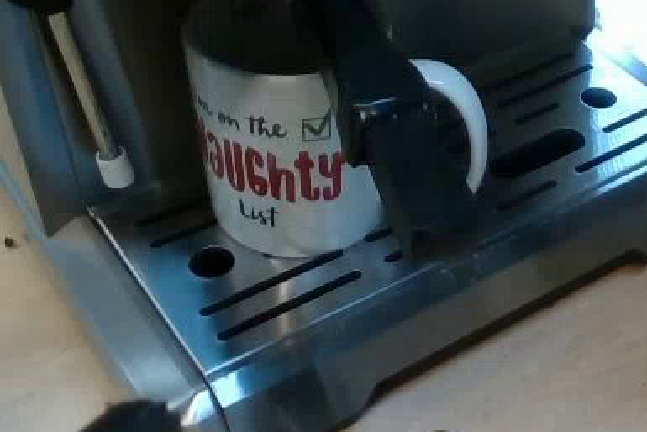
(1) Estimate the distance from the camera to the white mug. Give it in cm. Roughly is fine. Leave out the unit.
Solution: 40
